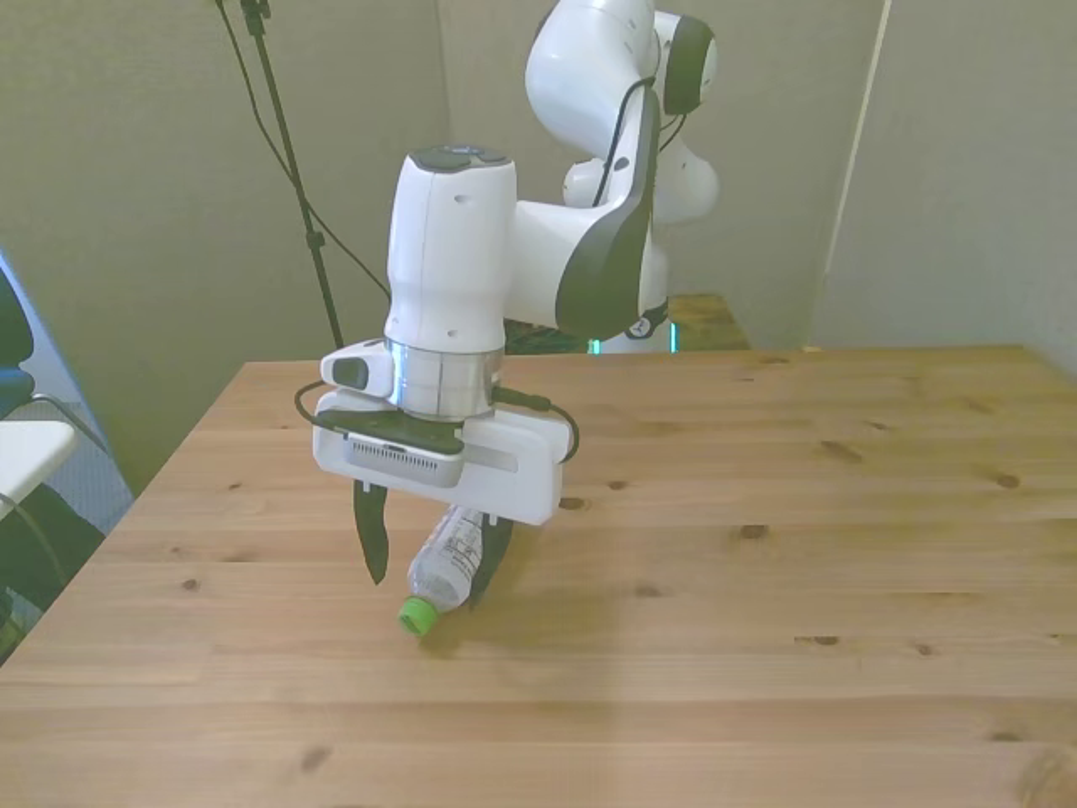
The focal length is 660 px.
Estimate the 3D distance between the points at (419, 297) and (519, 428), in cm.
11.4
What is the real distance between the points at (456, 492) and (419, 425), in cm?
6.1
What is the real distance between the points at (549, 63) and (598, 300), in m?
0.259
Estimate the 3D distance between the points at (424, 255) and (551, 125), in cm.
28.7
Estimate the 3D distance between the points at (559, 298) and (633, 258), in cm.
6.1
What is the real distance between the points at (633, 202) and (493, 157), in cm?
13.2
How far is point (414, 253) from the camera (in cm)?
42.3
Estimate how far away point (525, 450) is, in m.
0.469
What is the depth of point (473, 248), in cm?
42.1
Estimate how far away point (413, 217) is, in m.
0.419
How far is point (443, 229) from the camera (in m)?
0.415
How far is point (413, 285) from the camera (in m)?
0.431
